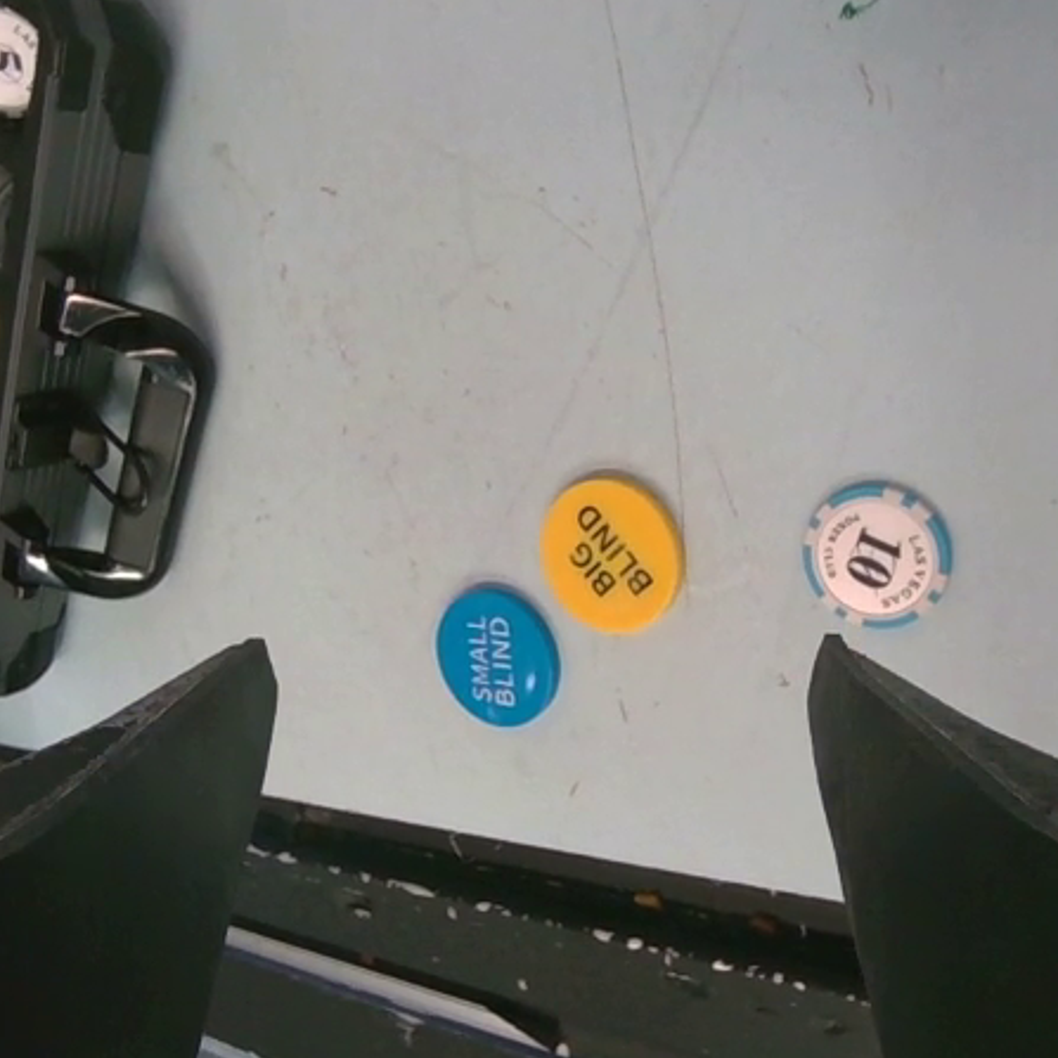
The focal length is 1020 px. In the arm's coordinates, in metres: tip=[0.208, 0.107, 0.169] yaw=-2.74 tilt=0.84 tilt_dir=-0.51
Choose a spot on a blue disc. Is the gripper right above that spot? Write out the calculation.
Blue disc: at (493, 640)
Going straight down, the gripper lands at: (869, 483)
Gap right in the picture ≈ -0.125 m
Gap up in the picture ≈ -0.070 m
Picture right, in the arm's axes = (cos(yaw), sin(yaw)) = (cos(-2.74), sin(-2.74)) = (-0.920, -0.391)
Picture up, in the arm's axes = (-sin(yaw), cos(yaw)) = (0.391, -0.920)
Move = gap right × picture right + gap up × picture up = -0.125 × (-0.920, -0.391) + (-0.070) × (0.391, -0.920) = (0.088, 0.113) m
Target = tip + move = (0.208, 0.107) + (0.088, 0.113) = (0.296, 0.220) m
Length of the move = √(0.088² + 0.113²) = 0.143 m
Lined up (within 0.02 m)? 0.143 ≥ 0.02, so no
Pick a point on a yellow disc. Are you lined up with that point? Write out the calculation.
Yellow disc: at (611, 557)
Going straight down, the gripper lands at: (869, 483)
Gap right in the picture ≈ -0.078 m
Gap up in the picture ≈ -0.032 m
Picture right, in the arm's axes = (cos(yaw), sin(yaw)) = (cos(-2.74), sin(-2.74)) = (-0.920, -0.391)
Picture up, in the arm's axes = (-sin(yaw), cos(yaw)) = (0.391, -0.920)
Move = gap right × picture right + gap up × picture up = -0.078 × (-0.920, -0.391) + (-0.032) × (0.391, -0.920) = (0.059, 0.060) m
Target = tip + move = (0.208, 0.107) + (0.059, 0.060) = (0.267, 0.167) m
Length of the move = √(0.059² + 0.060²) = 0.084 m
Lined up (within 0.02 m)? 0.084 ≥ 0.02, so no
